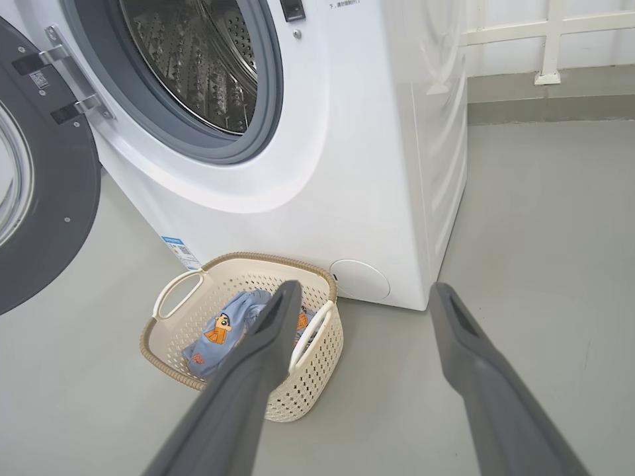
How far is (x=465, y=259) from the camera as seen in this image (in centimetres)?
60.4

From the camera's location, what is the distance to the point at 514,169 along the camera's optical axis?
768 millimetres

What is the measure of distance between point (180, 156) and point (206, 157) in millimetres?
62

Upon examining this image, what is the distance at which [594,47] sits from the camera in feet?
2.981

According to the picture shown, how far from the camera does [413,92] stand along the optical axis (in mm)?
346

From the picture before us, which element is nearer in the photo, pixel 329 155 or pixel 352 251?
pixel 329 155

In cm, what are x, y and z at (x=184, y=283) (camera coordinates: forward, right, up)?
(83.1, -31.4, -11.1)

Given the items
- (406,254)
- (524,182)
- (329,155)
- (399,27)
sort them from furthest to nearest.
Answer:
(524,182) → (406,254) → (329,155) → (399,27)

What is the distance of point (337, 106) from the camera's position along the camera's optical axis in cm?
34.7

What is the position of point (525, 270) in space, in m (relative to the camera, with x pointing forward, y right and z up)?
(0.544, 0.368, -0.057)

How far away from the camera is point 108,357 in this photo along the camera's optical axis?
2.313 ft

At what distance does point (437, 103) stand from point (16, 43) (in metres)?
0.575

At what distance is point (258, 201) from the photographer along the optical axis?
53.8 centimetres

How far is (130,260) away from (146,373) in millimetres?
428

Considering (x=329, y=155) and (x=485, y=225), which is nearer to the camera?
(x=329, y=155)

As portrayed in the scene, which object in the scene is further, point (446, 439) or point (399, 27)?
point (446, 439)

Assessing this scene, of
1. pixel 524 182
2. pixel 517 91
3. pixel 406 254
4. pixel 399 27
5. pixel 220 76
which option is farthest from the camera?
pixel 517 91

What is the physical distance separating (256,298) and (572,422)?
461 millimetres

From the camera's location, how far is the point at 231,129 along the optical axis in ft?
1.843

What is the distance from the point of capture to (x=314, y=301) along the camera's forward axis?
0.570 meters

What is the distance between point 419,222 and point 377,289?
0.508 feet

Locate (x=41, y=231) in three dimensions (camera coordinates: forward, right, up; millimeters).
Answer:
(539, -419, 11)

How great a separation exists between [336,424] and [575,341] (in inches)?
14.12
